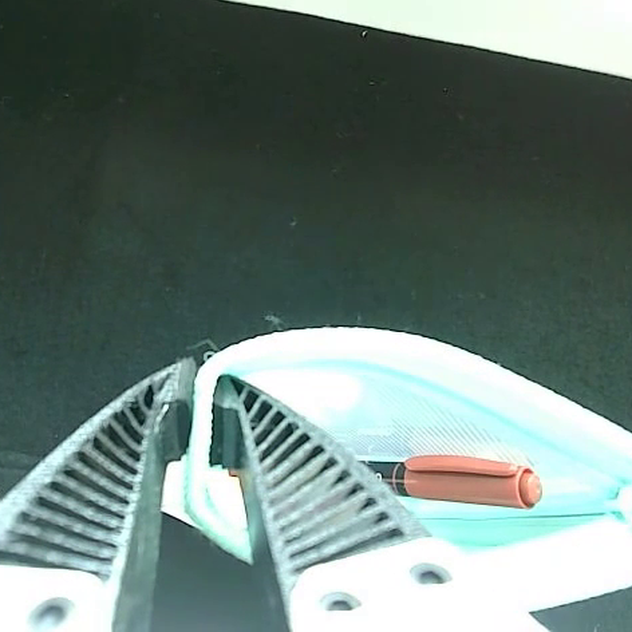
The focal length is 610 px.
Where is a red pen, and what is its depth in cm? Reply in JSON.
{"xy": [465, 484], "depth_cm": 16.4}
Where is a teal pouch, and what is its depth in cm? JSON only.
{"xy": [458, 399], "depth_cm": 15.8}
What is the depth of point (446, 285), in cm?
28.0
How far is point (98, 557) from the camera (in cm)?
8.4
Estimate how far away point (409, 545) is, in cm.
8.2
